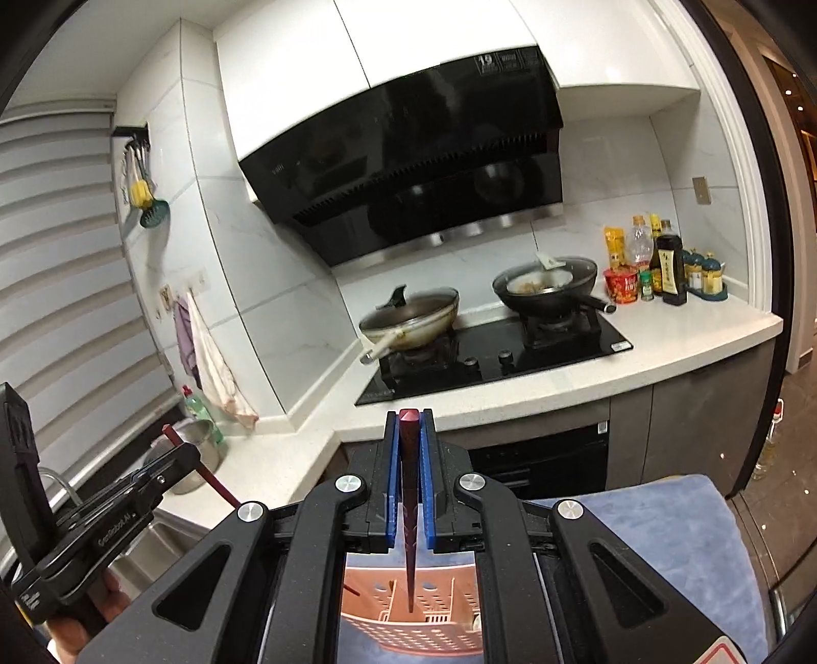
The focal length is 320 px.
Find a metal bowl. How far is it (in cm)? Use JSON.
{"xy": [191, 434], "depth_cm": 76.2}
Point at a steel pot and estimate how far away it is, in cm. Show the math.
Position in the image: (407, 324)
Edge pixels: (362, 332), (458, 299)
Span in the image = √((458 − 362)² + (332 − 299)²) = 102 px
Physical span ≈ 29.5 cm
Depth = focal length × physical span ÷ span in the image = 320 × 29.5 ÷ 102 = 92.5 cm
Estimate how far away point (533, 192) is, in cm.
88.1
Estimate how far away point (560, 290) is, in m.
0.723
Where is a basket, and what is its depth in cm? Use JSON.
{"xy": [438, 605], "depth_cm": 27.8}
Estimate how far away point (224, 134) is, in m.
0.696
